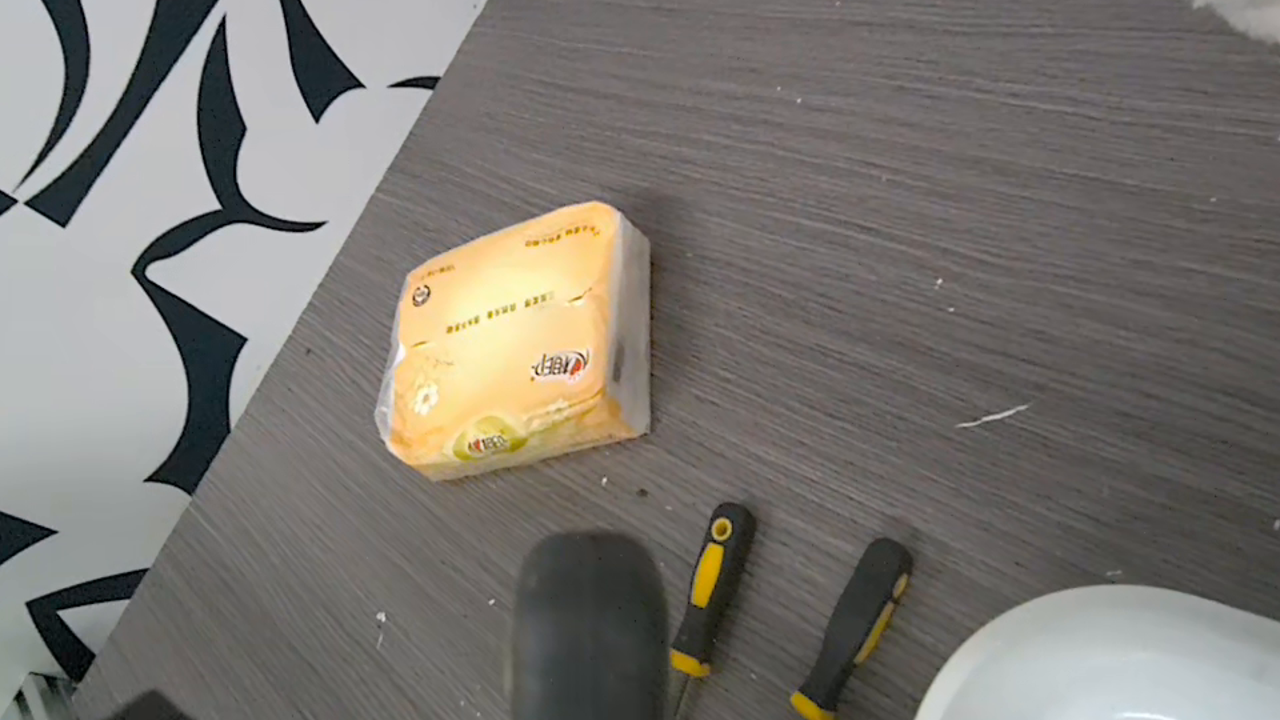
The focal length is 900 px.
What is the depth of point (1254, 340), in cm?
27.4
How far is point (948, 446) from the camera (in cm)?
31.7
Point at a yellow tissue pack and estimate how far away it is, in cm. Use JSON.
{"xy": [519, 338], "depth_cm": 40.2}
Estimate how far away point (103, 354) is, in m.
0.580
